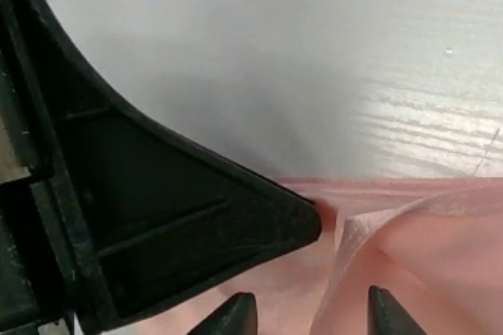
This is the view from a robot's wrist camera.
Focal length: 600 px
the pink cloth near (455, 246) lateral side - right
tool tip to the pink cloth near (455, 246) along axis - 0.05m
